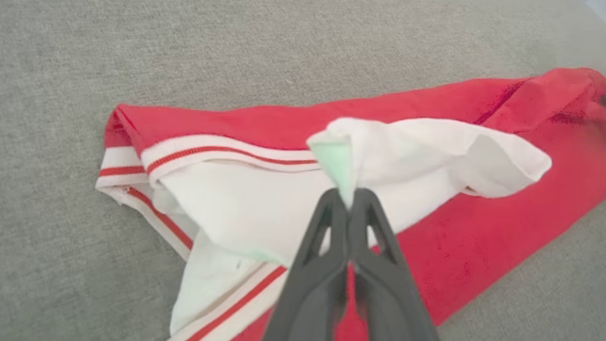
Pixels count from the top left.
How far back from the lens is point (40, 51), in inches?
About 9.0 in
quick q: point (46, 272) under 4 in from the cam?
No
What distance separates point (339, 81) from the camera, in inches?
About 11.1 in
